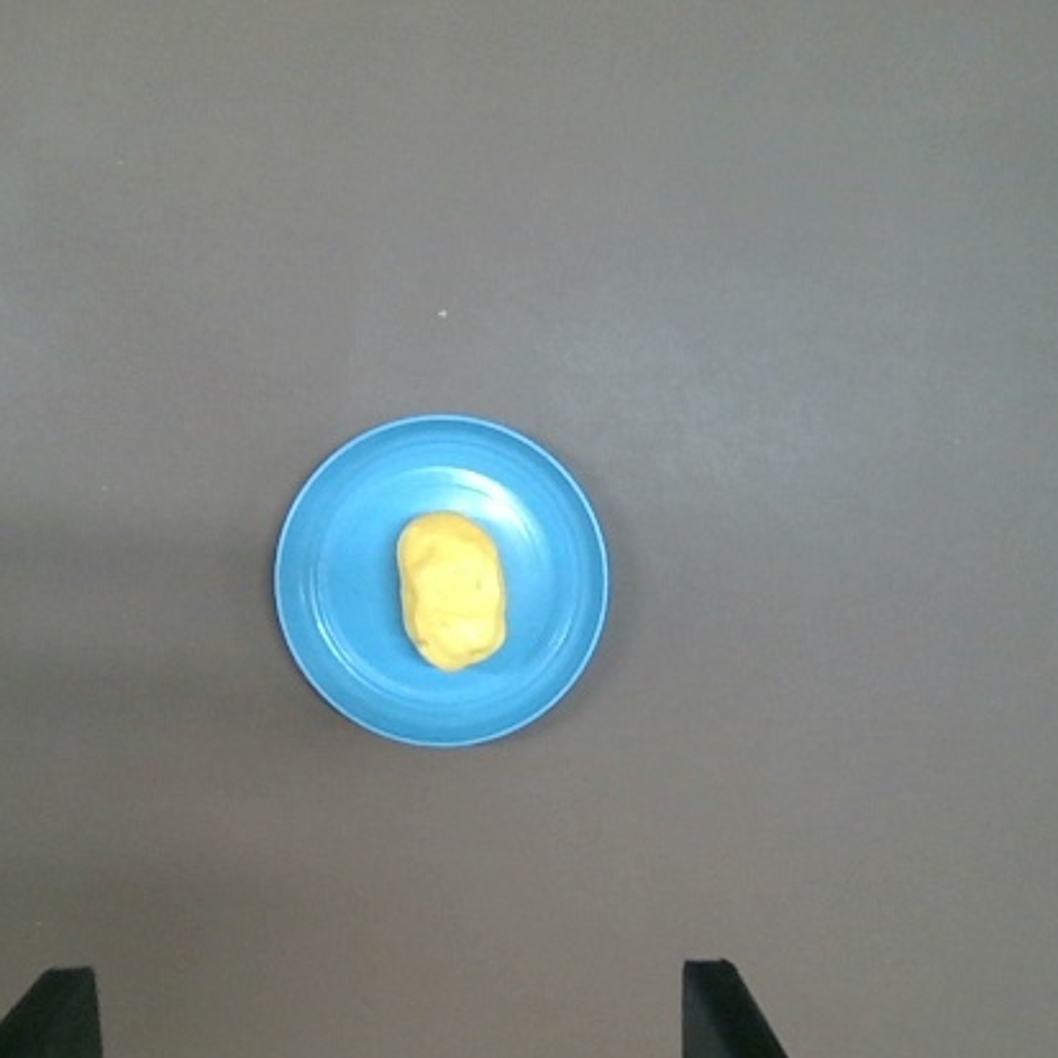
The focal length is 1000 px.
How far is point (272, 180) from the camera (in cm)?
57.8
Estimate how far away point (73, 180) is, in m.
0.58
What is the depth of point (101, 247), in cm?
58.8
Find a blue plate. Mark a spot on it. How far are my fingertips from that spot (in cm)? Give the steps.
Where the fingertips would meet: pixel (392, 979), depth ≈ 16.4 cm
Blue plate: pixel (436, 462), depth ≈ 59.3 cm
Forward = object depth - fingertip depth = 59.3 - 16.4 = 42.9 cm
Right of the fingertips ≈ -0.2 cm
Down from the fingertips ≈ -15.3 cm
Distance = sqrt(forward^2 + right^2 + down^2) = sqrt(42.9^2 + (-0.2)^2 + (-15.3)^2) = 45.5 cm
